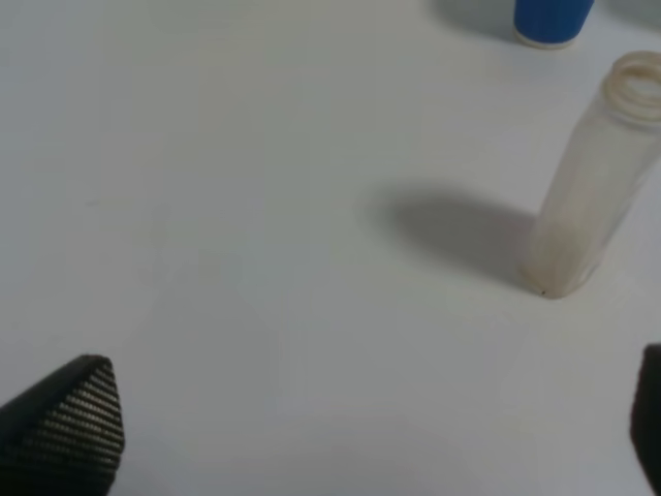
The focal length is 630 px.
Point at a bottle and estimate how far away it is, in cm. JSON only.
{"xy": [614, 149], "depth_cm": 28.8}
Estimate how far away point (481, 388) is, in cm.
34.3
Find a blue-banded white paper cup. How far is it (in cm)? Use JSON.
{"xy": [544, 23], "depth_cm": 50.8}
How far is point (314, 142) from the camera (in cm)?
47.3
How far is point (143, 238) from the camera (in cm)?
41.9
